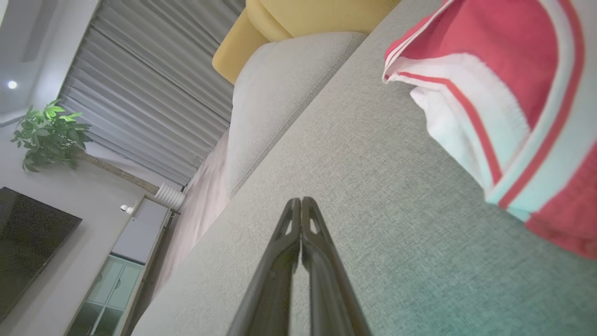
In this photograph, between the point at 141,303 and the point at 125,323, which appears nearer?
the point at 125,323

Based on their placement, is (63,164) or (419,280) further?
(63,164)

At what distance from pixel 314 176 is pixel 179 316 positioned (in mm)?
284

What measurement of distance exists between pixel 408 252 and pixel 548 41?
113 mm

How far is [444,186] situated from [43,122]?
3.806 m

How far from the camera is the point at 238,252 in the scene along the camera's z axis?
0.278m

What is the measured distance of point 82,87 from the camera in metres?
3.015

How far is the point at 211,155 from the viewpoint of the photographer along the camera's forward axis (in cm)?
351.9

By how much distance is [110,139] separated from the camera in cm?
341.0

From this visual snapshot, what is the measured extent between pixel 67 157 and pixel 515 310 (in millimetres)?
3873

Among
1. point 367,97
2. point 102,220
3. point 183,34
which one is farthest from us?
point 183,34

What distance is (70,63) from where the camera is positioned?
2810 mm

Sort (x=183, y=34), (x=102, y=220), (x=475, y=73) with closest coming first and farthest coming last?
1. (x=475, y=73)
2. (x=102, y=220)
3. (x=183, y=34)

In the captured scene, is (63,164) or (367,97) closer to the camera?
(367,97)

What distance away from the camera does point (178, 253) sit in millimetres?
2099

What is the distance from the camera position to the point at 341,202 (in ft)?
0.626

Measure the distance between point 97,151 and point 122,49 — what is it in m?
1.457

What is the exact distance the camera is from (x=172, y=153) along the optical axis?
371.9 centimetres

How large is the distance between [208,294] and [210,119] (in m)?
3.727

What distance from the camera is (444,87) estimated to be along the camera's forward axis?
0.131 m

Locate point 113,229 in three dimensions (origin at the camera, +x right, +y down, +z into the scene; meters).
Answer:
(-2.116, 0.490, 2.576)

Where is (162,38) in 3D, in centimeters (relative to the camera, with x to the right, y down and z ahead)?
(-179.5, -194.9, 294.5)

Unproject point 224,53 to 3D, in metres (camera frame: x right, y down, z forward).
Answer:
(-0.792, -1.419, 2.428)
